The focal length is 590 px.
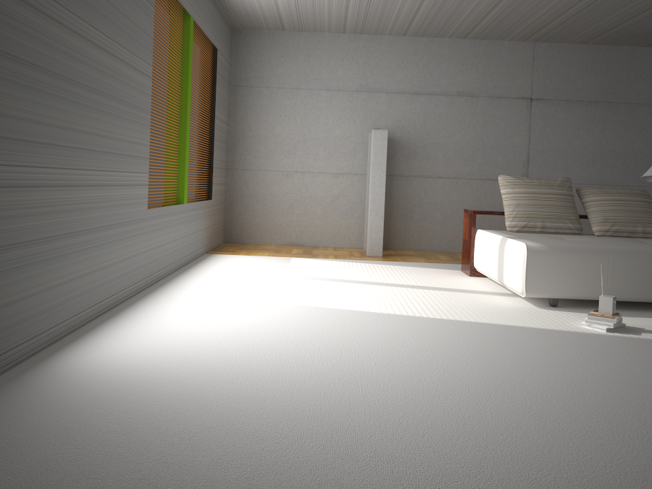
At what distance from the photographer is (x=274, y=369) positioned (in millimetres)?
3035

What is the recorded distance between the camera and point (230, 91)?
8586 millimetres

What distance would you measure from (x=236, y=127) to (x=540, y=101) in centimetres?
449

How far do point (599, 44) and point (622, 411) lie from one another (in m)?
7.37

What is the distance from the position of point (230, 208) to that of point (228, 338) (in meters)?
5.37

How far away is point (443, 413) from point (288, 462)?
0.79 m

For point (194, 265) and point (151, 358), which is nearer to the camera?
point (151, 358)

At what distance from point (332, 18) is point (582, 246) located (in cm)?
463

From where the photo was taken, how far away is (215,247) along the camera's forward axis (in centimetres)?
811

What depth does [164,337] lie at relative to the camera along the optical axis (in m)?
3.54

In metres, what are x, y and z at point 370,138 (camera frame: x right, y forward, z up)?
(0.63, 8.31, 1.49)

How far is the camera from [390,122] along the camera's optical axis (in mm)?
8638

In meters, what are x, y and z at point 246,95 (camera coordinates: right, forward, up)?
(-1.17, 8.59, 2.18)

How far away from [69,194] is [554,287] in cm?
368

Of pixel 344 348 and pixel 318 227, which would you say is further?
pixel 318 227

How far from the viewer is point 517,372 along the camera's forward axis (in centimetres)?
316

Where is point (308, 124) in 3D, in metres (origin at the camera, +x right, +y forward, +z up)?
(-0.26, 8.64, 1.76)

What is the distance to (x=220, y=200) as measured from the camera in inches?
326

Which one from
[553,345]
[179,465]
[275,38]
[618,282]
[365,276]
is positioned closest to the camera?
[179,465]

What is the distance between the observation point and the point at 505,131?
28.4 ft

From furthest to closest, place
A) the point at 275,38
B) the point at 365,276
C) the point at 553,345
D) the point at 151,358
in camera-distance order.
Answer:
1. the point at 275,38
2. the point at 365,276
3. the point at 553,345
4. the point at 151,358

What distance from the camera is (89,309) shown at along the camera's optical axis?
150 inches

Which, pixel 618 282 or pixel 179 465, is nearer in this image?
pixel 179 465
